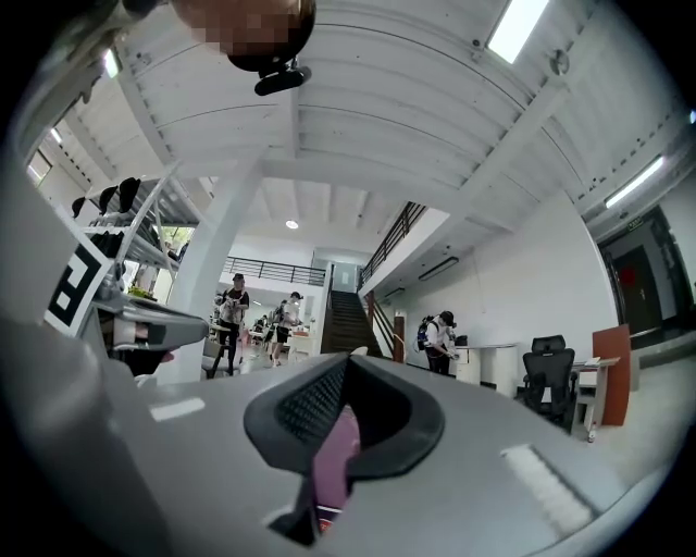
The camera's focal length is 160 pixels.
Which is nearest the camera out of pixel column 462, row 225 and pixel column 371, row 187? Pixel column 371, row 187
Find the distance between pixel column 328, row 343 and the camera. 271 centimetres
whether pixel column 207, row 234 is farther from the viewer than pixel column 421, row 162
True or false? False
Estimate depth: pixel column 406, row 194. 166 centimetres
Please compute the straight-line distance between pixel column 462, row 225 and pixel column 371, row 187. 168 centimetres
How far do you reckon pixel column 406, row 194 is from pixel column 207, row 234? 190 centimetres
